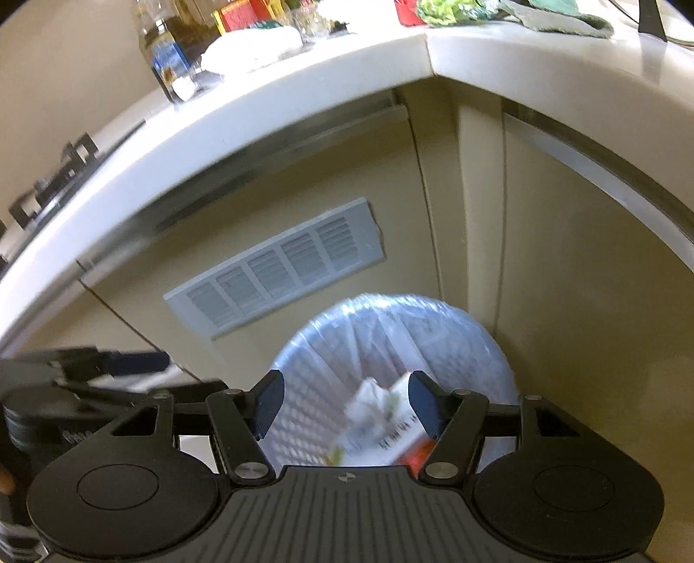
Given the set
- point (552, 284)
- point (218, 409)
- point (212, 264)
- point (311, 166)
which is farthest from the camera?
point (212, 264)

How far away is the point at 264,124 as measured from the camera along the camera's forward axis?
0.202 meters

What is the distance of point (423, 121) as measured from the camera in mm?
251

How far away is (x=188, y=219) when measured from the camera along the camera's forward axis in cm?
25.8

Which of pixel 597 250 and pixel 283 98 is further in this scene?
pixel 283 98

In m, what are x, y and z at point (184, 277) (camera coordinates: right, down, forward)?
(-0.158, -0.022, 0.298)

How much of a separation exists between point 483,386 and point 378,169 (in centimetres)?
22.6

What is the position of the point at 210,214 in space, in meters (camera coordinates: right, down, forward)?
(-0.117, -0.075, 0.261)

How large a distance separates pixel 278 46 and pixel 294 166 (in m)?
0.160

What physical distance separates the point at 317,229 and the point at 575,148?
232 millimetres

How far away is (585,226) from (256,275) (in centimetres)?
29.0

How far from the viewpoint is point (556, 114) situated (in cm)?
11.5

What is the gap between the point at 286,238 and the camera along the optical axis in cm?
30.2

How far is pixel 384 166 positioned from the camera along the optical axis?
0.902 ft

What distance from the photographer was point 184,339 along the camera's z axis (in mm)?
354

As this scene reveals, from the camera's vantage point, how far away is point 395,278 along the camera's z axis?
0.382m

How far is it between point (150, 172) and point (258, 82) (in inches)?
4.09

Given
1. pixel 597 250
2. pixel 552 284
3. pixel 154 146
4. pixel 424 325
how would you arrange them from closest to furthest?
pixel 597 250
pixel 154 146
pixel 552 284
pixel 424 325

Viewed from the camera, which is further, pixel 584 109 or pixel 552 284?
pixel 552 284

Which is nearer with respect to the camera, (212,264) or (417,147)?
(417,147)

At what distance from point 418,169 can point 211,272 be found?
0.738 ft

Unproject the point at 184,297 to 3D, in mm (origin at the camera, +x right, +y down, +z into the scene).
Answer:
(-166, -3, 313)

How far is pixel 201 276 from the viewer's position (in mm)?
302
